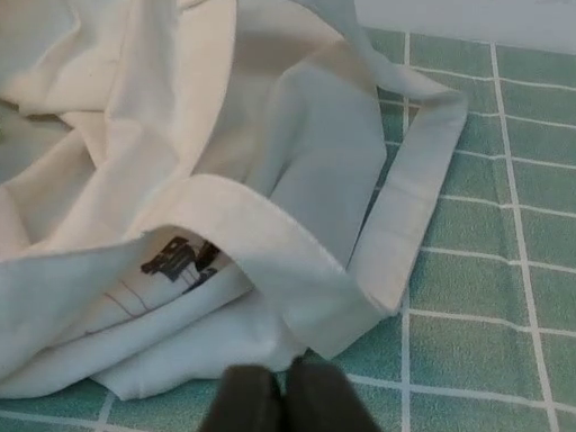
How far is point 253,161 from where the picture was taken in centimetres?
38.6

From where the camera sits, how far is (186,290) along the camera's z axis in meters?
0.321

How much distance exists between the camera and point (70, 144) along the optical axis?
402 mm

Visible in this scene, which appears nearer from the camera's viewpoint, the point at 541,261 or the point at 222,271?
the point at 222,271

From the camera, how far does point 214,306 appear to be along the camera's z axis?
12.96 inches

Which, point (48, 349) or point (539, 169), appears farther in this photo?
point (539, 169)

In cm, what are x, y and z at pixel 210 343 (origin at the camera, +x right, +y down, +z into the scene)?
(-2.5, 4.2, 33.6)

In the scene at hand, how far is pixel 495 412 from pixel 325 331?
0.068 meters

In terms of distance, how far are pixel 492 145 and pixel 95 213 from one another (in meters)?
0.243

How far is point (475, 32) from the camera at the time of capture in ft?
1.930

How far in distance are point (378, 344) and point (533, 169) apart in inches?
6.11

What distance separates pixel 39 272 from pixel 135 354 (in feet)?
0.214

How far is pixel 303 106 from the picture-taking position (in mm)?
424

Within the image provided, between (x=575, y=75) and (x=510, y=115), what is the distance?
69mm

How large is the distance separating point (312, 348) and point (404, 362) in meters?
0.046

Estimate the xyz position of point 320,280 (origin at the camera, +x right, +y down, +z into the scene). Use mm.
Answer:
(9, 19, 303)

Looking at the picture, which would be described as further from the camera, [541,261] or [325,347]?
[541,261]

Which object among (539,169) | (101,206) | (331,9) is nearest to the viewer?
(101,206)

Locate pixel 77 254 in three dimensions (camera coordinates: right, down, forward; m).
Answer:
(-0.057, 0.011, 0.274)

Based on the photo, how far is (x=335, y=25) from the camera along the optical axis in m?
0.387

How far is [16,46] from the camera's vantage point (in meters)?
0.431

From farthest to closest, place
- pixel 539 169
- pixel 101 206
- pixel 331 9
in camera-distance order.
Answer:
pixel 539 169 → pixel 331 9 → pixel 101 206

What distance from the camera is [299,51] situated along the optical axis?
1.462 feet
